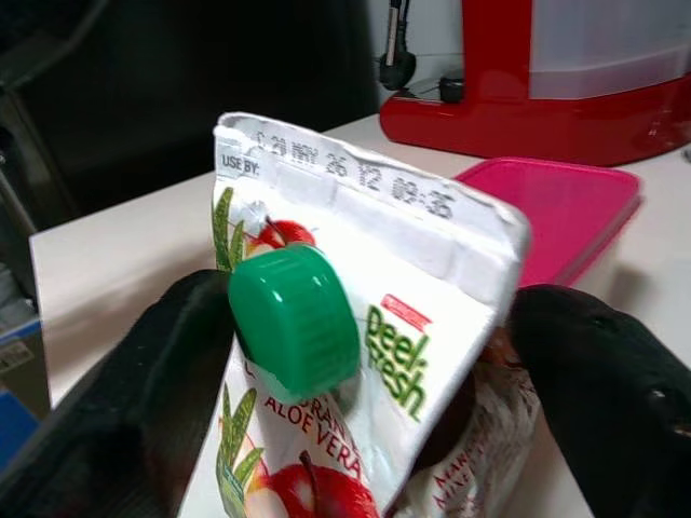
### Find the distance between the spot at pixel <260, 348> and the camera. Use centimeters.
roughly 8.1 cm

### Is the distance from the camera to the spot at pixel <605, 233> smaller than the distance from the camera to the spot at pixel <379, 376>? (Y/N)
N

### the depth at the spot at pixel <159, 383> (centimeters)?
roughly 6.1 cm

### Give me the range from the camera to the spot at pixel <222, 277>. Use centimeters.
roughly 9.2 cm

### How far back from the lens is the spot at pixel <587, 321> (centimeters)?
roughly 7.6 cm

### Need depth of the spot at pixel <53, 324> from the camera. Use centimeters.
roughly 27.3 cm

### In the actual world, the spot at pixel <605, 233> is how far from the spot at pixel <159, 383> (centimeters)?
roughly 14.0 cm

